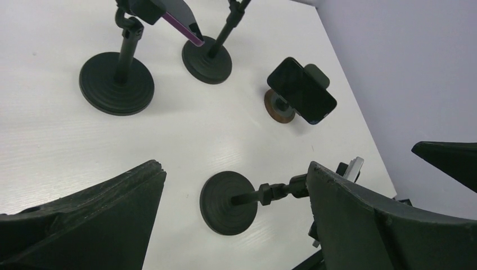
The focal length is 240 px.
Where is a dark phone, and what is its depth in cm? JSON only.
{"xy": [293, 84], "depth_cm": 51.1}
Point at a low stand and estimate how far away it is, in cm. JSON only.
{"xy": [207, 60], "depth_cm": 50.3}
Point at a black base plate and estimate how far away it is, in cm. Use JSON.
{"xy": [120, 99], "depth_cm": 38.7}
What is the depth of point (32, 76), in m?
0.35
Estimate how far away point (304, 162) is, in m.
0.58
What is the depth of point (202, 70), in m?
0.49
